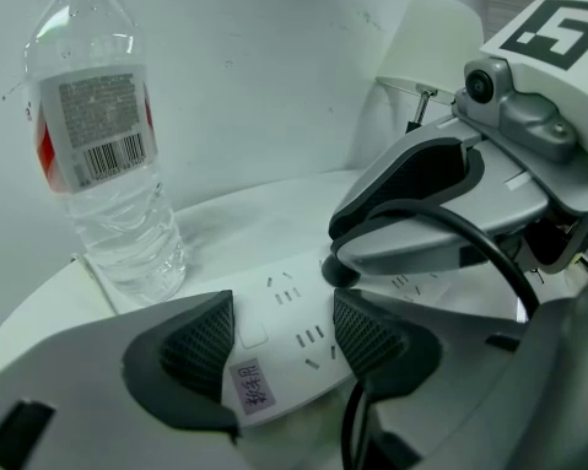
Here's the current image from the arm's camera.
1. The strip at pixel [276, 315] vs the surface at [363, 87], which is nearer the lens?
the strip at pixel [276, 315]
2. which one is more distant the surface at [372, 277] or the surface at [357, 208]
the surface at [372, 277]
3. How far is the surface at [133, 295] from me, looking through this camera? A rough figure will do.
10 centimetres
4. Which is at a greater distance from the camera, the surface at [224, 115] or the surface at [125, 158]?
the surface at [224, 115]
